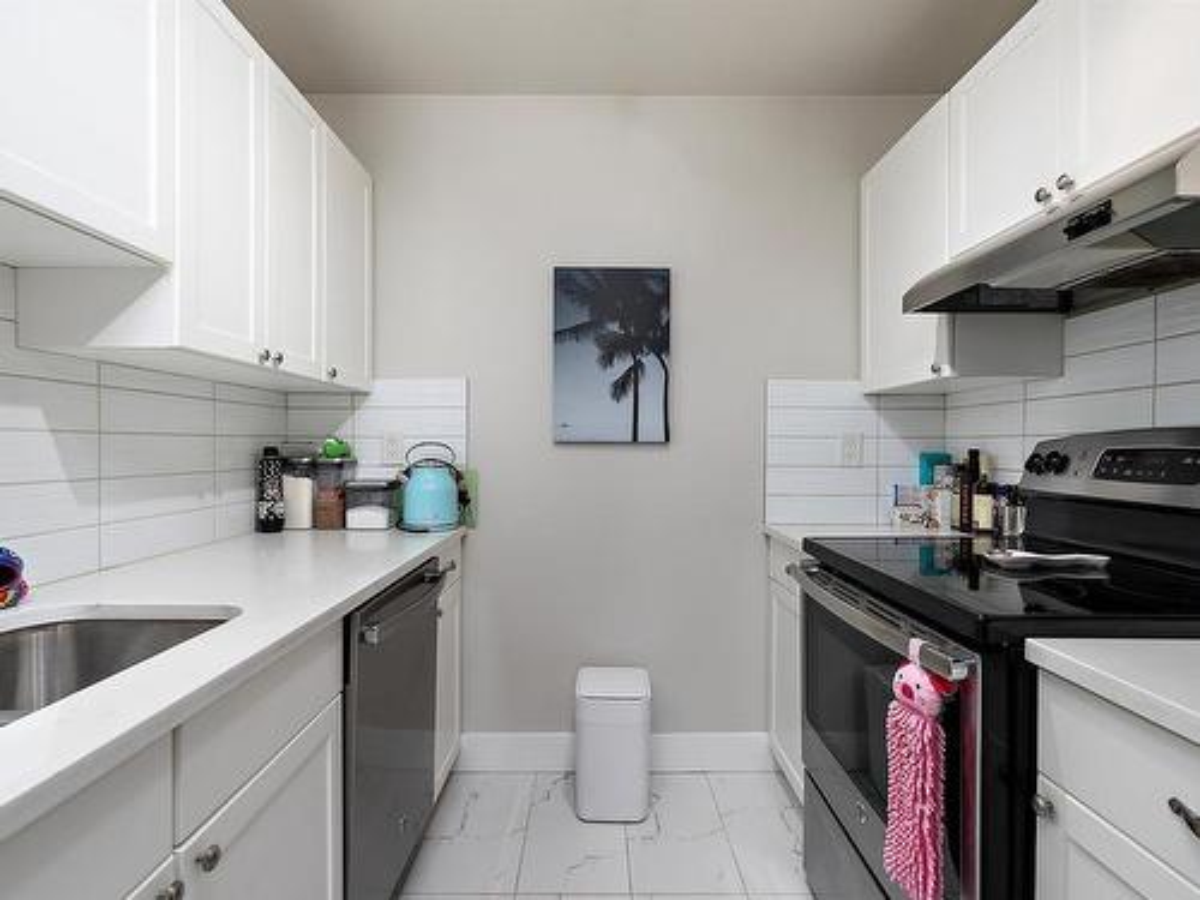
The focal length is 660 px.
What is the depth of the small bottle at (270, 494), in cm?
211.5
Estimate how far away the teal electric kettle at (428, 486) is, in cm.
213.5
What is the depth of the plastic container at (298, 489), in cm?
217.6
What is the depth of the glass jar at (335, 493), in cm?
220.9
